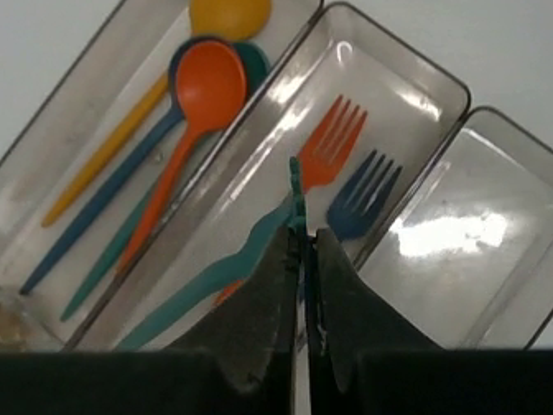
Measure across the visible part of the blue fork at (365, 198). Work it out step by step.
Physical size ≈ 2.3 cm
Opposite edges: (344, 183), (380, 209)
Size in pixels = √((380 - 344)² + (209 - 183)²) = 44 px
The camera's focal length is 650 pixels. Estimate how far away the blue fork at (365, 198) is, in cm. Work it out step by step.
Distance from the camera = focal length · physical size / size in pixels = 650 · 2.3 / 44 = 34.0 cm
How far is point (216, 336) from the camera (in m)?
0.08
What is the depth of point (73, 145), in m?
0.35
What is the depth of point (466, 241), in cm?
32.8
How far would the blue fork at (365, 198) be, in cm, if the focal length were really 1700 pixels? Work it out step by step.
Distance from the camera = focal length · physical size / size in pixels = 1700 · 2.3 / 44 = 88.9 cm
